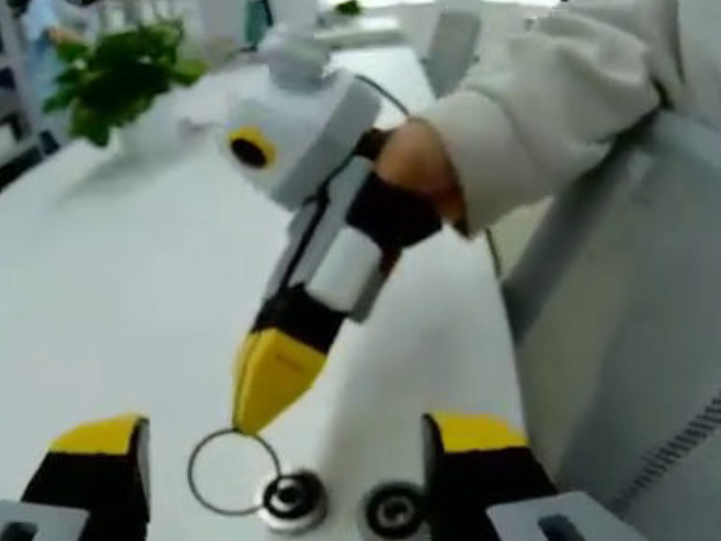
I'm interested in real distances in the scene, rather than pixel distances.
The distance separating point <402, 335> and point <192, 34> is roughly 446.2 centimetres.
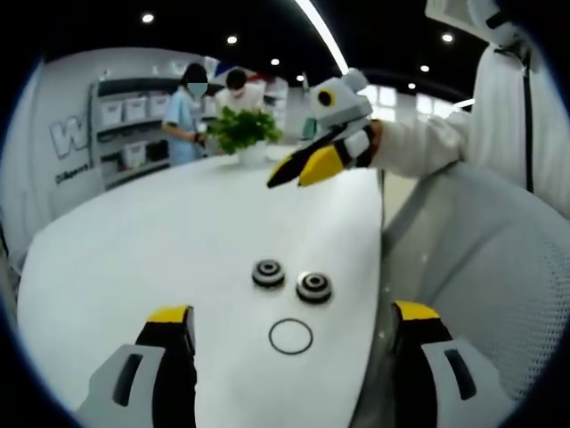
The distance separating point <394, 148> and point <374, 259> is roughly 17.9 centimetres.
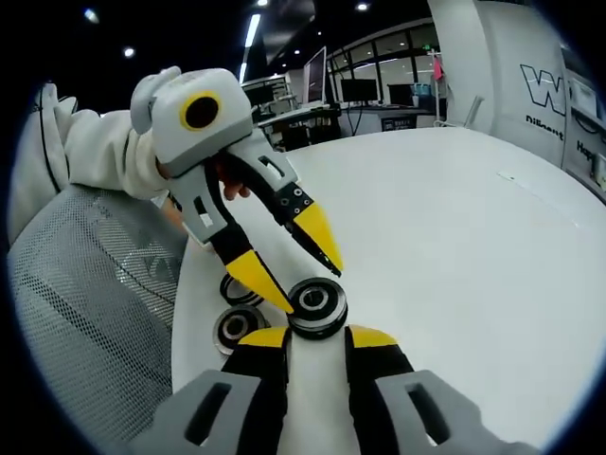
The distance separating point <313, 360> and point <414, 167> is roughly 34.7 centimetres.
